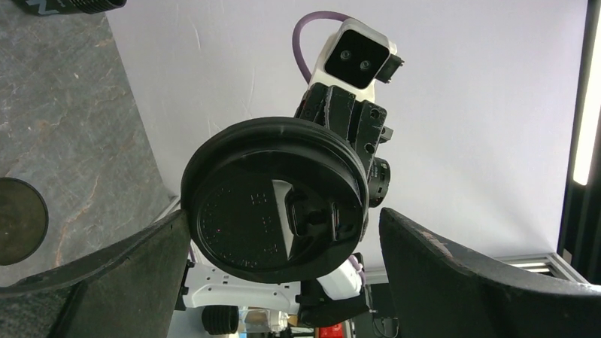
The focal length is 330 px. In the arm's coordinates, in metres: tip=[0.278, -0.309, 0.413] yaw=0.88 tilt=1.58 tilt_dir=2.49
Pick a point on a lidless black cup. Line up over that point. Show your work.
Lidless black cup: pixel (6, 219)
Going straight down, the gripper lands at: (283, 211)
Error right in the image: about 0.103 m, ignoring height (the point only appears left of the landing spot because of the viewpoint)
Error up in the image: about 0.119 m, ignoring height (the point only appears below the landing spot because of the viewpoint)
Image right, in the arm's axes = (cos(yaw), sin(yaw)) = (cos(0.88), sin(0.88)) = (0.637, 0.771)
Image up, in the arm's axes = (-sin(yaw), cos(yaw)) = (-0.771, 0.637)
Move = error right * image right + error up * image up = 0.103 * (0.637, 0.771) + 0.119 * (-0.771, 0.637) = (-0.026, 0.155) m
New position = tip + move = (0.278, -0.309) + (-0.026, 0.155) = (0.252, -0.154) m
Distance to move = sqrt((-0.026)^2 + 0.155^2) = 0.157 m
Lined up before the move (within 0.02 m)? 0.157 >= 0.02, so no
